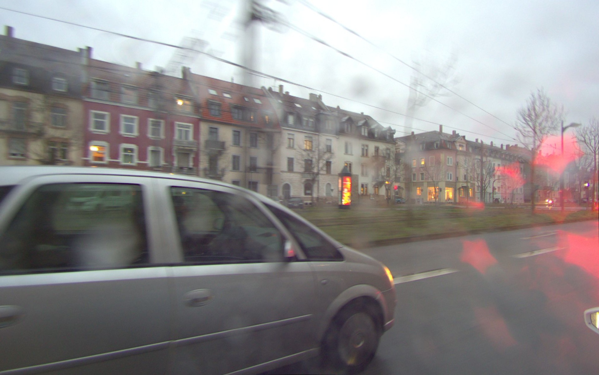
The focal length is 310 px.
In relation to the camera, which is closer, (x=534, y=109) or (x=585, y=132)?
(x=534, y=109)

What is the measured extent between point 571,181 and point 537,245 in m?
62.6

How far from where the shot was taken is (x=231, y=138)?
41.2 metres

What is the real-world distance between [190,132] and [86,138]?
1067cm

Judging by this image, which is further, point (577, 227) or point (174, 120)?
point (174, 120)

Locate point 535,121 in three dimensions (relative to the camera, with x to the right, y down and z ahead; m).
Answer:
(14.53, -4.11, 19.13)

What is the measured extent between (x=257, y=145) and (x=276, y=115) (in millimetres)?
899

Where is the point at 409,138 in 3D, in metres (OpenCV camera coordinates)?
(4.24, -1.95, 12.15)

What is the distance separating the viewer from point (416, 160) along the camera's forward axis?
76.1 m

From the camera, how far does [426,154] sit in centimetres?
7367

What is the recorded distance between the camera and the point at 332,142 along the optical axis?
51403 millimetres

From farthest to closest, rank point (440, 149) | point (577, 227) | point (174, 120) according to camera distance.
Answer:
point (440, 149)
point (174, 120)
point (577, 227)

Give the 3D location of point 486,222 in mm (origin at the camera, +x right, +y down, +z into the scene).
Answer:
(8033, 1371, 13390)

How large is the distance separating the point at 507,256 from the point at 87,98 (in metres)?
38.5

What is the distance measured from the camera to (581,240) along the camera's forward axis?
10669mm

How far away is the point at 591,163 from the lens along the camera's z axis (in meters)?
27.3

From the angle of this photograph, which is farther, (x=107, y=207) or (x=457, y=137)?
(x=457, y=137)

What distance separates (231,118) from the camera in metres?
40.9

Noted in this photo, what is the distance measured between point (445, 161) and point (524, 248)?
69247 mm

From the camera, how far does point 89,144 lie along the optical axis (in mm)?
32284

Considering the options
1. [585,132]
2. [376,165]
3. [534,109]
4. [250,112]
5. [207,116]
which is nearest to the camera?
[250,112]

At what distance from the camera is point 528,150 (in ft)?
64.4

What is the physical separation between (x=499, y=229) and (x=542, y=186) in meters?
57.8
